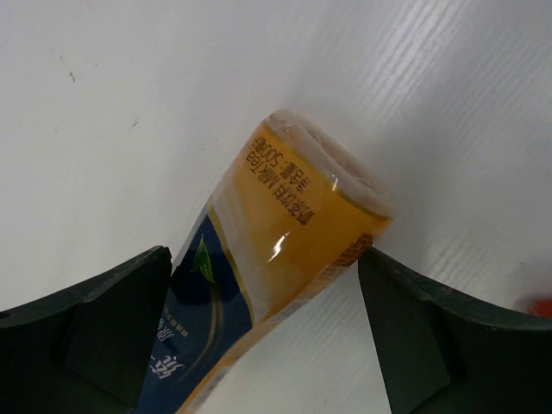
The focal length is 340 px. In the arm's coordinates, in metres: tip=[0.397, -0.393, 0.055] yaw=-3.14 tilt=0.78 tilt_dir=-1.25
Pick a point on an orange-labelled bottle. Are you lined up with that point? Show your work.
Orange-labelled bottle: pixel (293, 224)
Where the gripper would land if it went straight down: (265, 248)
Error right in the image ≈ 0.022 m
Error up in the image ≈ 0.018 m
Image right, in the arm's axes = (cos(yaw), sin(yaw)) = (cos(-3.14), sin(-3.14)) = (-1.000, -0.002)
Image up, in the arm's axes = (-sin(yaw), cos(yaw)) = (0.002, -1.000)
Move = error right · image right + error up · image up = 0.022 · (-1.000, -0.002) + 0.018 · (0.002, -1.000) = (-0.022, -0.018) m
New position = tip + move = (0.397, -0.393) + (-0.022, -0.018) = (0.375, -0.411) m
Length of the move = √((-0.022)² + (-0.018)²) = 0.028 m
Lined up (within 0.02 m)? 0.028 ≥ 0.02, so no
